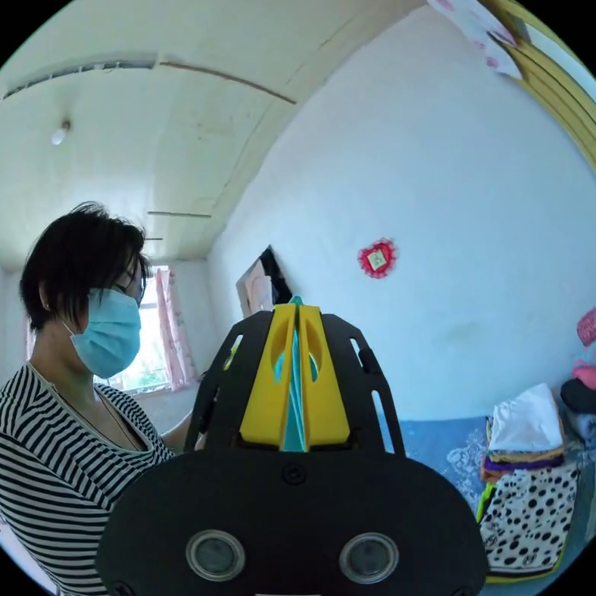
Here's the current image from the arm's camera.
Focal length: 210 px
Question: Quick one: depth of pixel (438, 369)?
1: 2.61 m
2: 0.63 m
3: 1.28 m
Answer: 3: 1.28 m

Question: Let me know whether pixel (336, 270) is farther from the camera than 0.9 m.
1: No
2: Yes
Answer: 2: Yes

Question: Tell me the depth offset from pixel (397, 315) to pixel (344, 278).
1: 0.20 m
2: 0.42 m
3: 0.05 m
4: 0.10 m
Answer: 2: 0.42 m

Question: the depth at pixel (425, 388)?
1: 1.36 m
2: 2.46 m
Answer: 1: 1.36 m

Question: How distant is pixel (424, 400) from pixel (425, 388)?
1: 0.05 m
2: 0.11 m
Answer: 2: 0.11 m

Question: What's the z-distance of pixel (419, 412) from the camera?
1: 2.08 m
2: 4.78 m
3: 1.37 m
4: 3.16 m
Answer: 3: 1.37 m

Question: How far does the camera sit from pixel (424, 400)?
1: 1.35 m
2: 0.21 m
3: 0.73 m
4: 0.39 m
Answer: 1: 1.35 m

